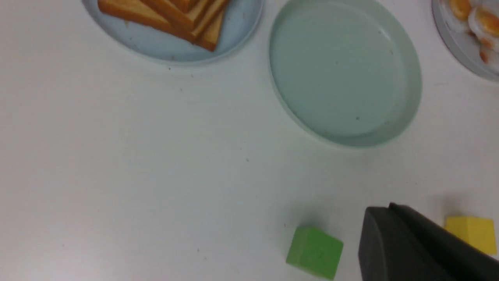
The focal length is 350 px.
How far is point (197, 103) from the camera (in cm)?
35.1
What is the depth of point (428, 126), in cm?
42.1
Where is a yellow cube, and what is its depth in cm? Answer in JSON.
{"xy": [473, 232], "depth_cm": 35.5}
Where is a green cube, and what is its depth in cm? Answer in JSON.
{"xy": [314, 253], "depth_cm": 30.6}
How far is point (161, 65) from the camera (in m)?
0.351
